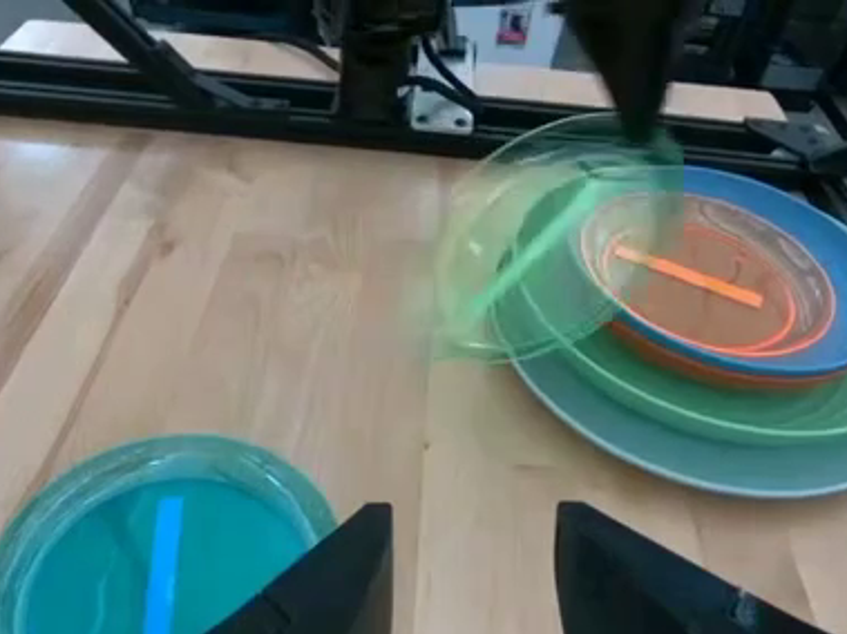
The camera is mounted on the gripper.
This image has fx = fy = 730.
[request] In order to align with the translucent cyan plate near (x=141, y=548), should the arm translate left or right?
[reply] Pretty sure it's left.
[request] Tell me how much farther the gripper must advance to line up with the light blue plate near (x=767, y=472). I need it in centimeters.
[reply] About 23.8 cm.
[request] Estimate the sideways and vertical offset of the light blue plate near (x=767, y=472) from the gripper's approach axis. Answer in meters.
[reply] Move 0.176 m right and 0.104 m down.
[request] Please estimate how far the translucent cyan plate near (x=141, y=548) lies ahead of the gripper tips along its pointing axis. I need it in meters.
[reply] Roughly 0.196 m ahead of the tips.
